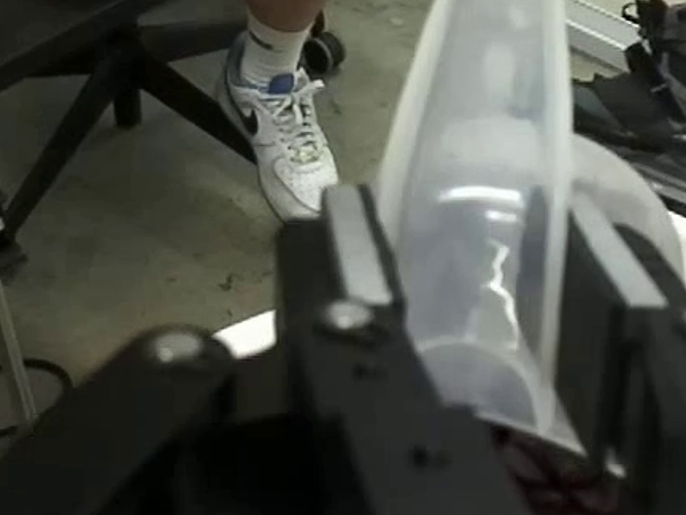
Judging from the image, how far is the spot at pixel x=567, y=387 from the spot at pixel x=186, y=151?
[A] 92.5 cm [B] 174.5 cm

[B] 174.5 cm

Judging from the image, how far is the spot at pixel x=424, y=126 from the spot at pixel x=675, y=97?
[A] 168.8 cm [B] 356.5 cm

[A] 168.8 cm

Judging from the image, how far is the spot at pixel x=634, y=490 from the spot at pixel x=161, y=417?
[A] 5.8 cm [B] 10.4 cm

[A] 5.8 cm

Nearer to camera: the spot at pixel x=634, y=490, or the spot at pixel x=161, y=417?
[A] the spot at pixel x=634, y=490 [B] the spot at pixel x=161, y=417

[B] the spot at pixel x=161, y=417

